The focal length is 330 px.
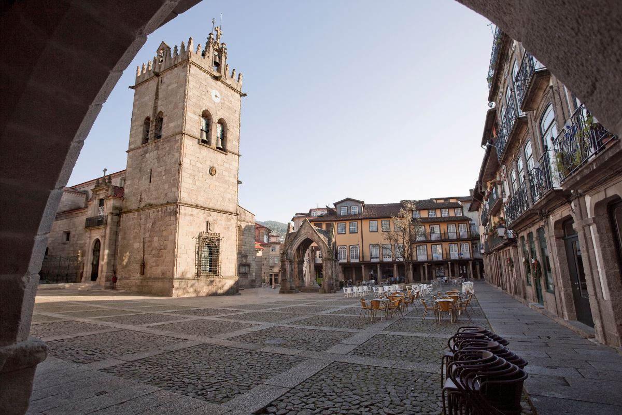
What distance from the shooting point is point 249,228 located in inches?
1247

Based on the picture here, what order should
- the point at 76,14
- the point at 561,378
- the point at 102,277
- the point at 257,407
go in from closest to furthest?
the point at 76,14 → the point at 257,407 → the point at 561,378 → the point at 102,277

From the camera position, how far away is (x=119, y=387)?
4465 mm

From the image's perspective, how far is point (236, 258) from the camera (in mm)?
24359

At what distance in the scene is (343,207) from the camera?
166ft

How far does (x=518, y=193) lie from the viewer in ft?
42.0

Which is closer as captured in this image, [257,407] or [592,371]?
[257,407]

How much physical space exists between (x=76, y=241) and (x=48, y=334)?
1001 inches

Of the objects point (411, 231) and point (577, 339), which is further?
point (411, 231)

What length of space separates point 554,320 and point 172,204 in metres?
19.7

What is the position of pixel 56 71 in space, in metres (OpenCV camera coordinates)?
(-1.22, -0.65, 1.56)

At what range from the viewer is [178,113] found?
22375 mm

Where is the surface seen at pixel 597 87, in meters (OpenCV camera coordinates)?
(1.15, -0.48, 1.32)

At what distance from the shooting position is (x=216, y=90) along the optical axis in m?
24.9

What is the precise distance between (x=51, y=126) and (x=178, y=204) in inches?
791

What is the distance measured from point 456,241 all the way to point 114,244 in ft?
135

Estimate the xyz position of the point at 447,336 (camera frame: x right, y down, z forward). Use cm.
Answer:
(314, 297, 752)

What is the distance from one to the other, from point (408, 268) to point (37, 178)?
43.7 metres

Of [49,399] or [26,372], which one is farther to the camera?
[49,399]

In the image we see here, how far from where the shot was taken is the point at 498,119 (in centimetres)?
1714

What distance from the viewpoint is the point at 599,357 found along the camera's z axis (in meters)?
5.59

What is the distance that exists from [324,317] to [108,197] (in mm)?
20136

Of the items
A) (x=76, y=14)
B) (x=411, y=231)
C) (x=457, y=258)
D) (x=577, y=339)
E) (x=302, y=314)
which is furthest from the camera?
(x=457, y=258)
